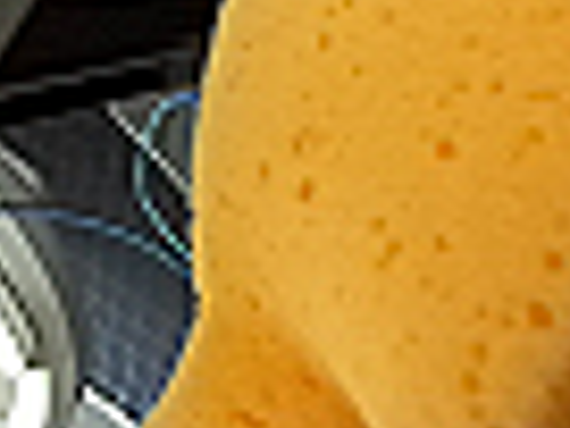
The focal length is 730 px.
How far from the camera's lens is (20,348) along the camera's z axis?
693 mm

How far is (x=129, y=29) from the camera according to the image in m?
0.28

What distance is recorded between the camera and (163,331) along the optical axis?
1176 mm

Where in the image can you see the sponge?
(549, 113)

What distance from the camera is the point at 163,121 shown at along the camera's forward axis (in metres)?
0.64

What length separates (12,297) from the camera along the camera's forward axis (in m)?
0.69
